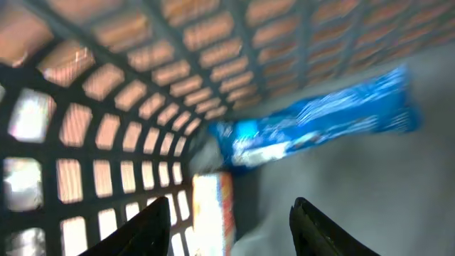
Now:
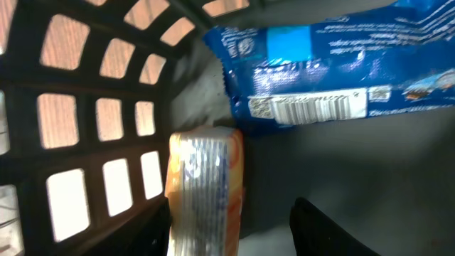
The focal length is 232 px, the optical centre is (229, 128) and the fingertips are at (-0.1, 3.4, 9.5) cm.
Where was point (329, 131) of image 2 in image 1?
[269, 168]
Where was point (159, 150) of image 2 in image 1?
[185, 189]
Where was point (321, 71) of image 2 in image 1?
[261, 139]
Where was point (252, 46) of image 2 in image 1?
[232, 130]
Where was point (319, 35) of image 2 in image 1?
[260, 123]
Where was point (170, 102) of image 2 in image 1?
[188, 162]
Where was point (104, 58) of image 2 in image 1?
[163, 142]
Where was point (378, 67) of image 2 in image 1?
[283, 135]
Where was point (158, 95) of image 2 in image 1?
[182, 158]
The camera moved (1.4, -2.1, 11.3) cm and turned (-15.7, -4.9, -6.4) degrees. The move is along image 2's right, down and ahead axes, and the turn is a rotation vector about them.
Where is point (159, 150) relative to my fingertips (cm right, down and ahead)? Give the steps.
Same point in image 1: (185, 189)
Lens distortion: small
With the camera's turn undone = (185, 189) rotated by (15.7, 4.9, 6.4) degrees = (204, 120)
Parallax in x = 204 - 159 = 45 px
Pixels from centre = 204 - 229 = -25 px
Depth = (focal length × move right - pixels from centre × move ahead) / parallax = (232 × 1.4 - (-25) × 11.3) / 45 = (324.8 - (-282.5)) / 45 = 607.3 / 45 = 13.5 cm
Right of the camera = (x - centre x) × depth / focal length = (159 - 229) × 13.5 / 232 = -4.1 cm
Down from the camera = (y - centre y) × depth / focal length = (150 - 128) × 13.5 / 232 = 1.3 cm
From the fingertips = (right, down, depth) - fingertips = (-4.1, 1.3, 13.5) - (-0.1, 3.4, 9.5) = (-4.0, -2.1, 4.0) cm
Between the fingers? no
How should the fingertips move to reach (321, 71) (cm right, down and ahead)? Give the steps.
Same point in image 1: (261, 139)
Lens distortion: small
With the camera's turn undone = (261, 139) rotated by (15.7, 4.9, 6.4) degrees = (285, 79)
Parallax in x = 285 - 321 = -36 px
Pixels from centre = 285 - 229 = 56 px
Depth = (focal length × move right - pixels from centre × move ahead) / parallax = (232 × 1.4 - 56 × 11.3) / (-36) = (324.8 - 632.8) / (-36) = -308 / (-36) = 8.6 cm
Right of the camera = (x - centre x) × depth / focal length = (321 - 229) × 8.6 / 232 = 3.4 cm
Down from the camera = (y - centre y) × depth / focal length = (71 - 128) × 8.6 / 232 = -2.1 cm
From the fingertips = (right, down, depth) - fingertips = (3.4, -2.1, 8.6) - (-0.1, 3.4, 9.5) = (3.5, -5.5, -0.9) cm
Between the fingers? no
